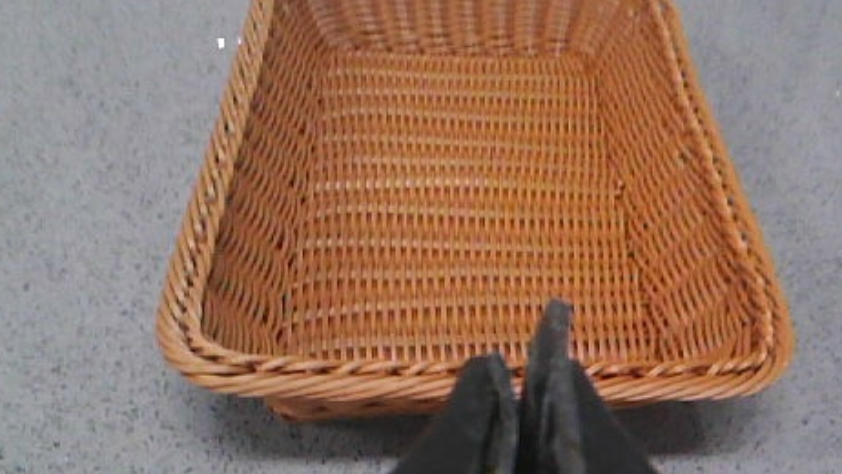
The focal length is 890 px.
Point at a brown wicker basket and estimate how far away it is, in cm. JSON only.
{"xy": [463, 137], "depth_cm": 51.6}
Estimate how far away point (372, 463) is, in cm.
36.5
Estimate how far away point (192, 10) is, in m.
0.606
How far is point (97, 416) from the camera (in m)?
0.369
